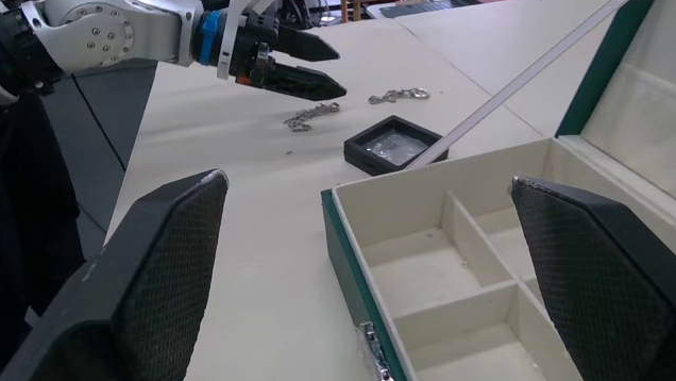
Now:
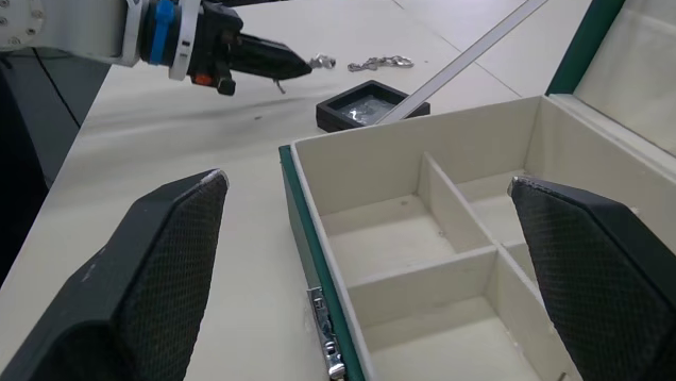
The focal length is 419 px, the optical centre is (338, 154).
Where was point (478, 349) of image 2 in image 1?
[503, 370]
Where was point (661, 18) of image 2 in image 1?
[656, 74]
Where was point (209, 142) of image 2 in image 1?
[248, 177]
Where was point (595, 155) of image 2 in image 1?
[601, 194]
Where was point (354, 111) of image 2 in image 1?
[378, 145]
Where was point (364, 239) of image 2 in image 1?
[396, 271]
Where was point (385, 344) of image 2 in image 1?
[420, 366]
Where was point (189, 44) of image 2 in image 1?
moved
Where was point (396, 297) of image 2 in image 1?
[431, 326]
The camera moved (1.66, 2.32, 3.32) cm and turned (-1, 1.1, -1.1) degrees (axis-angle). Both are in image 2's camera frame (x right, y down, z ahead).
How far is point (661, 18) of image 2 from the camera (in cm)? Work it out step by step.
Match in image 1: (656, 74)
Lens distortion: small
With the camera's turn undone = (656, 74) rotated by (1, -1.1, 1.1) degrees = (646, 74)
Parallax in y = 74 - 18 = 56 px
Pixels from centre = 74 - 154 = -80 px
Depth = (focal length × move down - pixels from centre × move ahead) / parallax = (419 × 2.32 - (-80) × 3.32) / 56 = (972.08 - (-265.6)) / 56 = 1237.68 / 56 = 22.1 cm
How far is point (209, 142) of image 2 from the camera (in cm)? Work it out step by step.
Match in image 1: (248, 177)
Lens distortion: small
With the camera's turn undone = (248, 177) rotated by (1, -1.1, 1.1) degrees = (239, 168)
Parallax in x = 239 - 209 = 30 px
Pixels from centre = 239 - 338 = -99 px
Depth = (focal length × move right - pixels from centre × move ahead) / parallax = (419 × 1.66 - (-99) × 3.32) / 30 = (695.54 - (-328.68)) / 30 = 1024.22 / 30 = 34.1 cm
